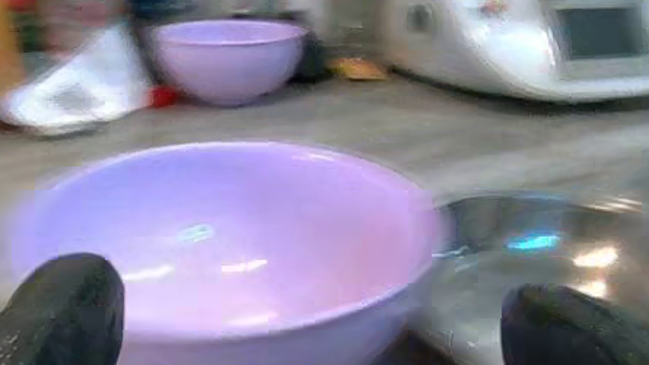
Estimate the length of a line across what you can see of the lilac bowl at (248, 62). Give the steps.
Actual size: about 13.0 cm
Edge pixels: (158, 62), (298, 62)
Size in the image = 298 - 158 = 140 px
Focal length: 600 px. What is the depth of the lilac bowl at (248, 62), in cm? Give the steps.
Distance from the camera = focal length * actual size / size in the image = 600 * 13.0 / 140 = 55.7 cm
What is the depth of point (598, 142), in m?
0.475
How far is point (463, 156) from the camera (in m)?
0.439
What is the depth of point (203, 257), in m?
0.249
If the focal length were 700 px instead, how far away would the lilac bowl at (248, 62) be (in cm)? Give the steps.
Distance from the camera = focal length * actual size / size in the image = 700 * 13.0 / 140 = 65.0 cm
